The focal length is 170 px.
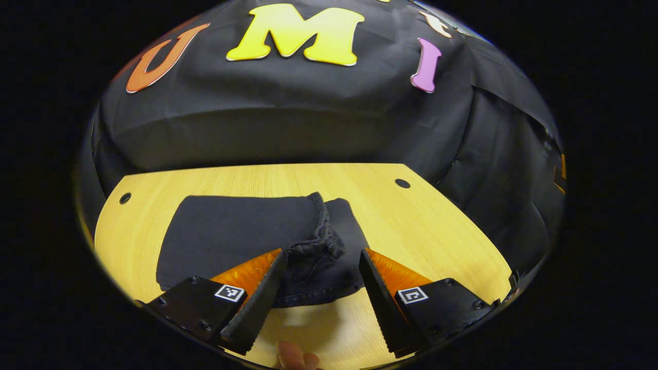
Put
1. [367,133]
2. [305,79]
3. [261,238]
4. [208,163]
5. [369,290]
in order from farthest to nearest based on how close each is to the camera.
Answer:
[367,133] → [208,163] → [305,79] → [261,238] → [369,290]

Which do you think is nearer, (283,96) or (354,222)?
(354,222)

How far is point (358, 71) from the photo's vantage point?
33.8cm

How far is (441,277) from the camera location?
198 millimetres

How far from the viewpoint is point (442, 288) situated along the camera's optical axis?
0.061m

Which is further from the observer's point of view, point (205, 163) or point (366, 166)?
point (366, 166)

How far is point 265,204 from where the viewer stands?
0.283 metres

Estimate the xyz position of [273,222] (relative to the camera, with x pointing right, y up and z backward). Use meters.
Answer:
(-0.089, -0.063, -0.247)

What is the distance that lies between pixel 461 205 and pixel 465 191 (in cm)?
8.5

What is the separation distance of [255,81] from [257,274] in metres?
0.434

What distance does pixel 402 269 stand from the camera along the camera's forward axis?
0.335 ft

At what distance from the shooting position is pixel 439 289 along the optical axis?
0.061 metres

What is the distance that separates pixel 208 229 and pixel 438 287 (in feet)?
0.971

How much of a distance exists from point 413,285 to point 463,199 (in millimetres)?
853

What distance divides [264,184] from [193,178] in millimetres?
229

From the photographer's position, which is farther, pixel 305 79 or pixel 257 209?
pixel 305 79

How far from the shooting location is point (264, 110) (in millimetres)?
351

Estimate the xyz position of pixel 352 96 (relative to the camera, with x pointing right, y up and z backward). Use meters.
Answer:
(0.066, 0.289, -0.388)

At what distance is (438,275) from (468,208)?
687mm

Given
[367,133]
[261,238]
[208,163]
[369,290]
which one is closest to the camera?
[369,290]

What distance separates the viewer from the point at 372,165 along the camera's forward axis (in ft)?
1.754

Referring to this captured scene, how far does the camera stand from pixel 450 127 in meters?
0.548

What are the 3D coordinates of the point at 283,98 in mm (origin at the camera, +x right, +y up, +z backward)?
(-113, 254, -346)
